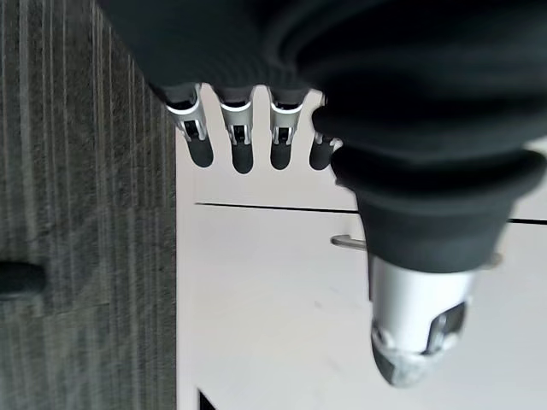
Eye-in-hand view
- Farther one, point (249,80) or point (206,341)?
- It would be point (206,341).
- For point (34,122) and point (332,301), how much farther from the camera is the first? Round it.
- Roughly 0.17 meters.
- Quick one: depth of point (20,189)? Round it.
- Estimated at 0.46 meters.
